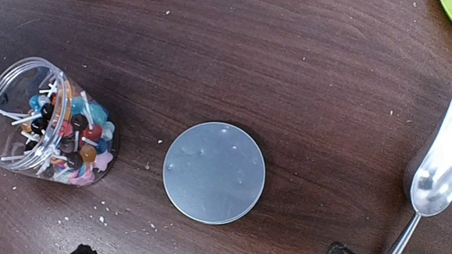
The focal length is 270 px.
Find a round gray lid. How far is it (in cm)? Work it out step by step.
Position in the image: (214, 172)
Opposite edges: (162, 173), (265, 173)
Size in pixels = 265 - 162 = 103 px
Actual size ~ 8.4 cm
Distance from the camera = focal length * actual size / size in pixels = 270 * 8.4 / 103 = 22.0 cm
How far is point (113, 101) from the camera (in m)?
0.256
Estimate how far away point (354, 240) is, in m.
0.190
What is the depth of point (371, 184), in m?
0.203
